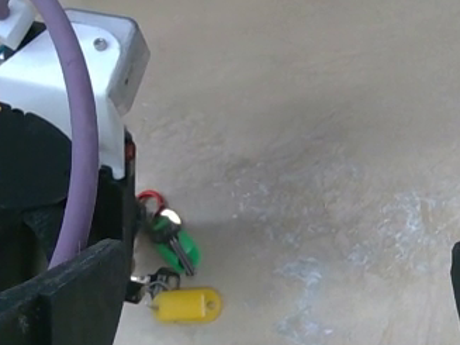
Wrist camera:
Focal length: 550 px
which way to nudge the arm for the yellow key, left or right left
